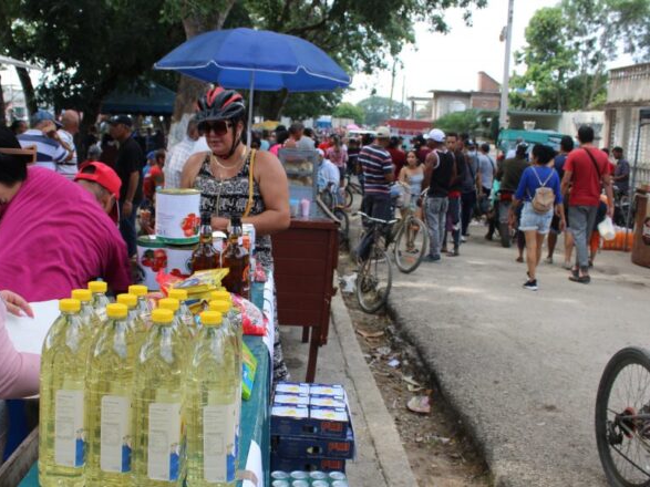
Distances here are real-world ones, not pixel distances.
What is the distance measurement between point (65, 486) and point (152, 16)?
15.9m

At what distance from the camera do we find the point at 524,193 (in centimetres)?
987

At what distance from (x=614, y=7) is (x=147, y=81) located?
44118 mm

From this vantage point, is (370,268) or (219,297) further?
(370,268)

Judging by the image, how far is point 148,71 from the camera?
1889 centimetres

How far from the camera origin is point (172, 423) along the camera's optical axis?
1.57 meters

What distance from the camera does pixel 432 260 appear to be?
1124 centimetres

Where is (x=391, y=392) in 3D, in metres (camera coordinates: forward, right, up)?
(6.12, 0.58, -1.30)

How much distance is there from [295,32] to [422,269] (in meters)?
9.02

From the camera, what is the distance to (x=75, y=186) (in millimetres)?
2789

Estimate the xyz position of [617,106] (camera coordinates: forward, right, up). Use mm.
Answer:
(31746, 12946, 6070)

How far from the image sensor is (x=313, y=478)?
3.06m

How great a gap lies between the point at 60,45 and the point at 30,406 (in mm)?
16721

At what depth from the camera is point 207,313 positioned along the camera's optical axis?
5.50ft

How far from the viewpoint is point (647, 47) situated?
5416cm

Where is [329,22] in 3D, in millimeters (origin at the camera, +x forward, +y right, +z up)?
(16863, 101, 5334)

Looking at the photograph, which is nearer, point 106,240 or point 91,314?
point 91,314

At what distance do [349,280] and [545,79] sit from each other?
48.1 meters

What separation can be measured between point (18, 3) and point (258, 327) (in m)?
16.4

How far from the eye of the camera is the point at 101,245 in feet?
9.16

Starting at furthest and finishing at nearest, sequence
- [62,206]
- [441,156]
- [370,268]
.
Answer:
1. [441,156]
2. [370,268]
3. [62,206]

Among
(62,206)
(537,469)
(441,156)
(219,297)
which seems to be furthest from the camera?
(441,156)

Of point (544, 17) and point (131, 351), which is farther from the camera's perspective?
point (544, 17)
